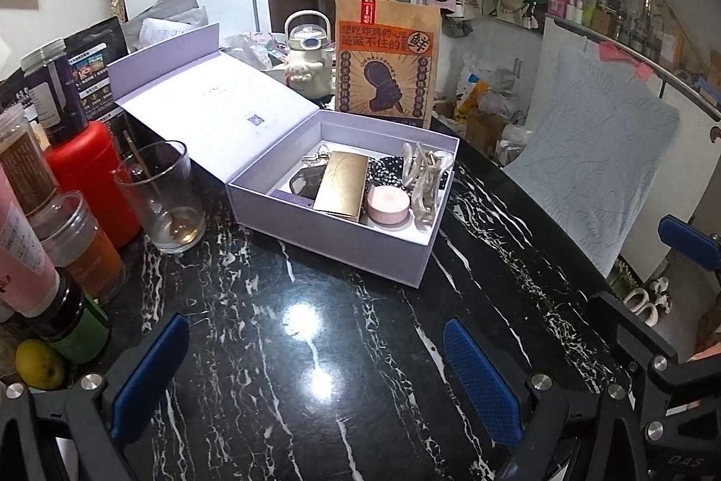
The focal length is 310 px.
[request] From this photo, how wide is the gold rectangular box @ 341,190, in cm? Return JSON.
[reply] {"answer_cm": 4.5}
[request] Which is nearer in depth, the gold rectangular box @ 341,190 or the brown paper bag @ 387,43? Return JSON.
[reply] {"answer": "gold rectangular box"}
